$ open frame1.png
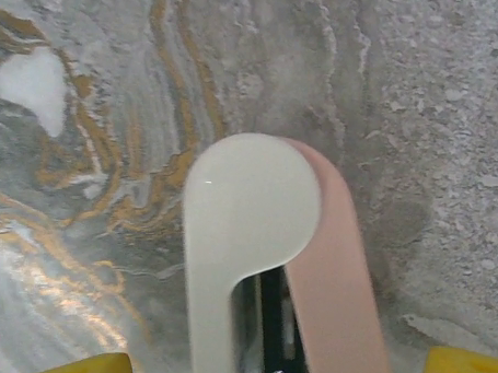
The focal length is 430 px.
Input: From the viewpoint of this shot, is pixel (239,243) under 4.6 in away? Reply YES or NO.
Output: YES
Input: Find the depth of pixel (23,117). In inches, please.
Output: 4.4
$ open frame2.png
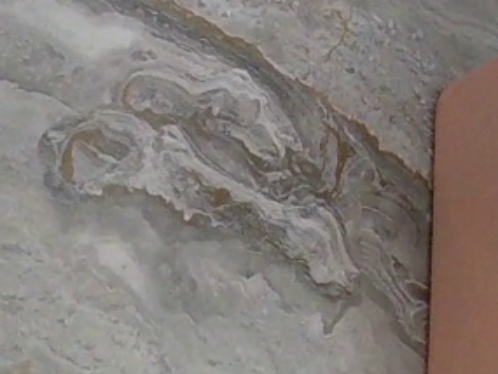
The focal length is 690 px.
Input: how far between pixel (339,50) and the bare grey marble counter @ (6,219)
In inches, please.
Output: 5.0
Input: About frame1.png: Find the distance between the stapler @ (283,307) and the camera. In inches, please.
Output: 3.6
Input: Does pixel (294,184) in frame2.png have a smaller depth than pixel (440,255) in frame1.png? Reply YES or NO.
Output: NO
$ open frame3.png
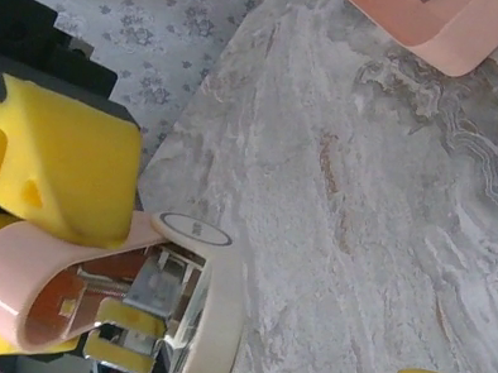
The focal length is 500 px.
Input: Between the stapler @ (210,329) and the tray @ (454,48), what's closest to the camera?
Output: stapler
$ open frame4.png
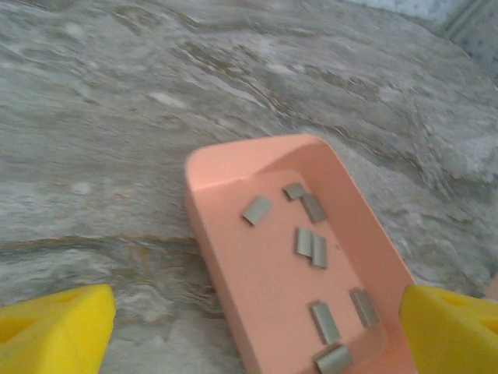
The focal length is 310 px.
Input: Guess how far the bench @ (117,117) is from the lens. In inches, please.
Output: 9.9
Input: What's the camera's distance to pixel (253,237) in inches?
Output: 9.3
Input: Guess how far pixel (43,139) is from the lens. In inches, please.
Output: 8.6
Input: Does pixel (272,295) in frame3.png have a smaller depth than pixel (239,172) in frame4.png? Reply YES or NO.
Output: NO
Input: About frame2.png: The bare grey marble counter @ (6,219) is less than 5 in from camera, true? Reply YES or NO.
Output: NO
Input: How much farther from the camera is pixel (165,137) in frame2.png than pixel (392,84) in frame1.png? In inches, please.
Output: 3.4
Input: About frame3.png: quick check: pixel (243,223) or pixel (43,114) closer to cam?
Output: pixel (43,114)
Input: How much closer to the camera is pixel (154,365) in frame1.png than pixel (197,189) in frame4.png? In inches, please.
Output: 5.0
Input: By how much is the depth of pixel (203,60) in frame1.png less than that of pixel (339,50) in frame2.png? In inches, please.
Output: 5.0
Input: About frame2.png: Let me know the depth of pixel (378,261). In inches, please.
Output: 8.8
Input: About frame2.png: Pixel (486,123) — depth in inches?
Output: 8.9
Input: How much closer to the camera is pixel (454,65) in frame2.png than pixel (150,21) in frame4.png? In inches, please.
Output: 2.6
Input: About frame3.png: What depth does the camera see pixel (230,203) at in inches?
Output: 18.6
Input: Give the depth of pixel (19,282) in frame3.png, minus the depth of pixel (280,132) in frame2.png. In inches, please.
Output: -4.9
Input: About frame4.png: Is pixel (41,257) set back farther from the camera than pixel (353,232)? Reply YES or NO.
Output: NO
